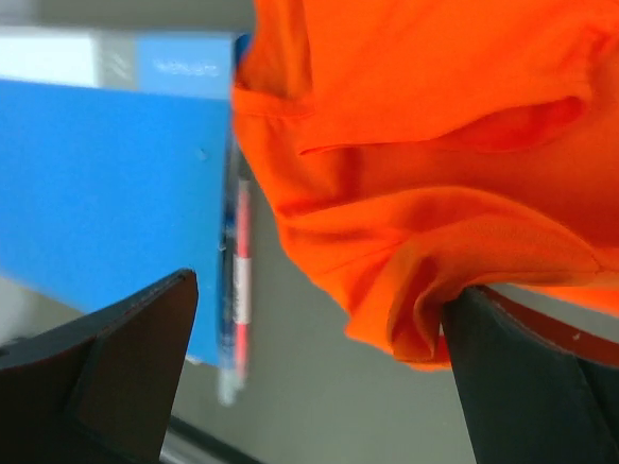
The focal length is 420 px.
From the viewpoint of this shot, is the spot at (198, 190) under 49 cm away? yep
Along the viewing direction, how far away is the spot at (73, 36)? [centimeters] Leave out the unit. 32.5
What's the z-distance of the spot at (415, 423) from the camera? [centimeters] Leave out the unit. 25.9
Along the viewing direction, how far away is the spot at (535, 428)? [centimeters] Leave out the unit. 8.1
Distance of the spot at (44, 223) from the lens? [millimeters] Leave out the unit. 391
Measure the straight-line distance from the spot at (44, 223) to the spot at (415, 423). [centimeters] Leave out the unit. 36.7
